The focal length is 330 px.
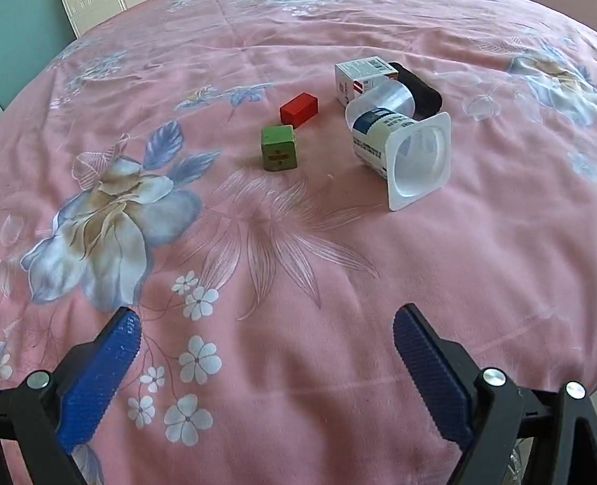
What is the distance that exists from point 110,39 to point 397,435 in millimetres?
1456

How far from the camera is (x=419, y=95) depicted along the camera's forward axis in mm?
291

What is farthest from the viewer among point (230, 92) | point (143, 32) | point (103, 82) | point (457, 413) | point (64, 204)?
point (143, 32)

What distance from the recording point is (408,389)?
163 millimetres

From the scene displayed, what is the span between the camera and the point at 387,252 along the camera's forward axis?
213 mm

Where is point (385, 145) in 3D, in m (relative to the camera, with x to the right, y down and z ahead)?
(0.055, -0.060, 0.197)

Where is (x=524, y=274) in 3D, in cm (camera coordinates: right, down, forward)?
(15.3, 2.4, 18.4)

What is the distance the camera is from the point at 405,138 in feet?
0.663

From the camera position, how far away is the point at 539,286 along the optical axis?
178 mm

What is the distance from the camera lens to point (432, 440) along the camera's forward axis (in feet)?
0.509

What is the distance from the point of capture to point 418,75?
0.356 m

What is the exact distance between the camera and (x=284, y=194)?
271 millimetres

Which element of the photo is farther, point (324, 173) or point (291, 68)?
point (291, 68)

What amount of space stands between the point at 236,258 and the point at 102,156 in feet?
0.892

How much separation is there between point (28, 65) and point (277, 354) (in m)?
2.549

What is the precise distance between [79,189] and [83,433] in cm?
35.9

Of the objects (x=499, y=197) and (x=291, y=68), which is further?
(x=291, y=68)

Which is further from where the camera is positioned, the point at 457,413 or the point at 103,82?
the point at 103,82

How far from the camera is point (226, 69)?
0.446 meters

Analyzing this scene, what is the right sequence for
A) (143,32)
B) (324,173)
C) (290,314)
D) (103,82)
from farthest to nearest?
(143,32)
(103,82)
(324,173)
(290,314)

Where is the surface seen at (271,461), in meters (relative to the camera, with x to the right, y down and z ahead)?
(-0.013, 0.124, 0.156)

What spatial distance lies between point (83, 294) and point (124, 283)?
4.7 cm

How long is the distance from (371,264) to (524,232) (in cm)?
12.3
